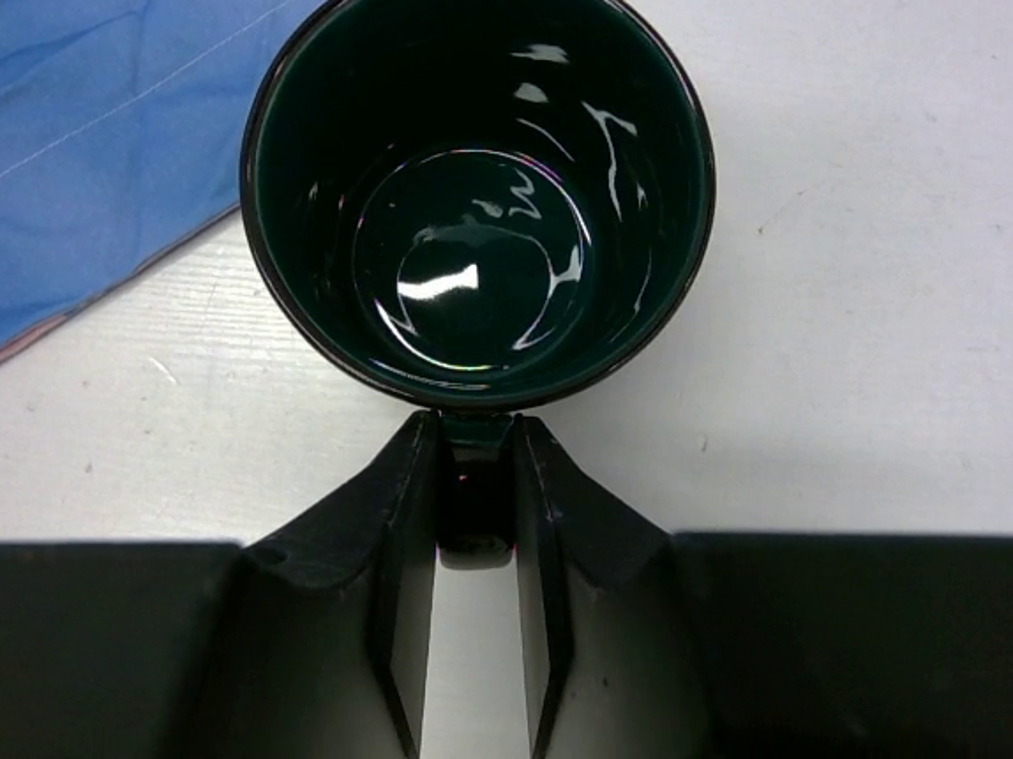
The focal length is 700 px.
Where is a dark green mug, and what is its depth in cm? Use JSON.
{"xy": [479, 150], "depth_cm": 18.5}
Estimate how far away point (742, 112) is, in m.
0.217
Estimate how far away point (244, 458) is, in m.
0.204
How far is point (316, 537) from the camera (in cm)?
8.2
